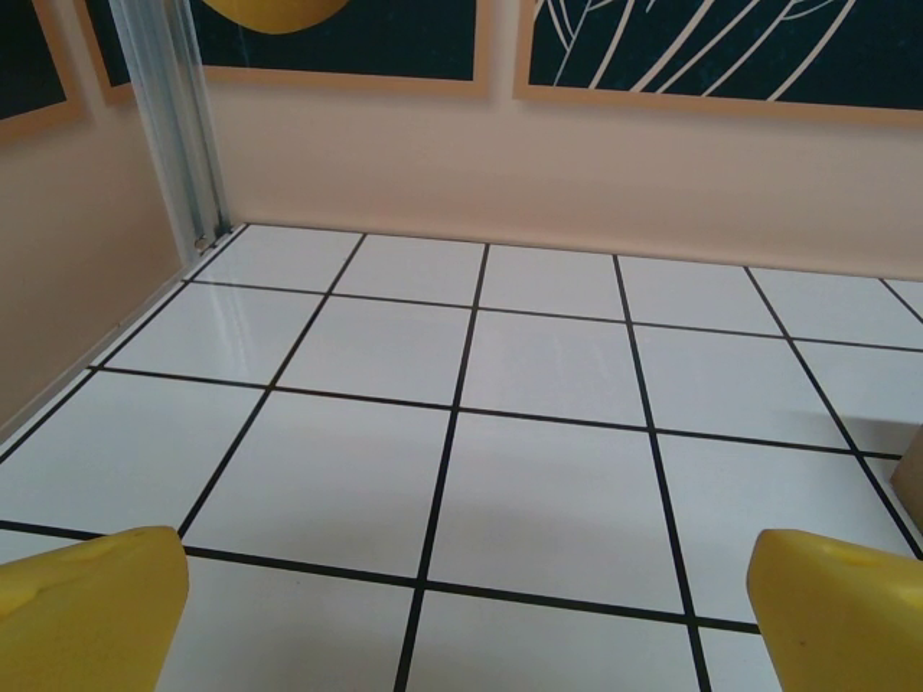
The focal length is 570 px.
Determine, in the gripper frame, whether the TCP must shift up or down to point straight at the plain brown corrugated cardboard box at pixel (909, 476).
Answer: down
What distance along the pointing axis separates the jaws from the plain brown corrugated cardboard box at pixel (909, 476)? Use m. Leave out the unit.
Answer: 0.134
